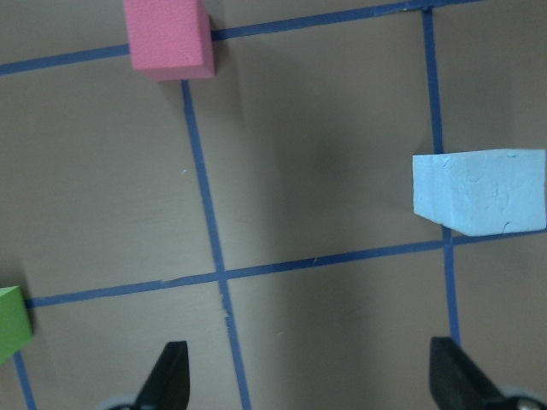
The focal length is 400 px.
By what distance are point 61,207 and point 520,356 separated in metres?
0.521

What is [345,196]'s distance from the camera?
0.409 metres

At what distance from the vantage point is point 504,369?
43.8 centimetres

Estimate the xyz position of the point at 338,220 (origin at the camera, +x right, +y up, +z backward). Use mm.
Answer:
(65, -15, -413)

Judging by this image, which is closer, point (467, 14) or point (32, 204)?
point (467, 14)

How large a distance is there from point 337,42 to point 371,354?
0.329 m

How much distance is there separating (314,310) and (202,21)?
0.304 m

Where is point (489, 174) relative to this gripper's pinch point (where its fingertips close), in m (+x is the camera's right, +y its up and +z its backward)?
(0.146, 0.081, -0.134)

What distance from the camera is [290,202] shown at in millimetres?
410

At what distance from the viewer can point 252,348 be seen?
43.4cm

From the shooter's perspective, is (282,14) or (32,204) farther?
(32,204)

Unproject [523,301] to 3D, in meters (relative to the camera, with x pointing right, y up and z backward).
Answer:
(0.268, -0.103, -0.427)

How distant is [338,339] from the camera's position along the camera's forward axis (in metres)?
0.432

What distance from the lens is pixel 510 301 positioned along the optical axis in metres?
0.427

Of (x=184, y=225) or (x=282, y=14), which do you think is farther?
(x=184, y=225)

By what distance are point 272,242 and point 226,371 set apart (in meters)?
0.155

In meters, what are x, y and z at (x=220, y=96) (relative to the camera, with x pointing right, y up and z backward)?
(-0.055, 0.110, -0.393)

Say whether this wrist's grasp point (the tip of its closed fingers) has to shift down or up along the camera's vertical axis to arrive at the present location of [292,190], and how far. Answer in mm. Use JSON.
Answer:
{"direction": "up", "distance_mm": 74}

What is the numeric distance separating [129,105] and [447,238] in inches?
13.88

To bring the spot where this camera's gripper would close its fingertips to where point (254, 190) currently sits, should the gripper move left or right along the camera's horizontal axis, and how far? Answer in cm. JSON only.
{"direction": "left", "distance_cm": 3.5}

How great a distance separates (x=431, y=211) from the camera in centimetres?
37.2

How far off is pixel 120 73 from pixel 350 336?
1.191 ft

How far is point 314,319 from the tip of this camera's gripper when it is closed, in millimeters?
278

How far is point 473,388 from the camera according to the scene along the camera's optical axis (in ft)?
0.368

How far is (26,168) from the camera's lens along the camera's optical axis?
1.323ft
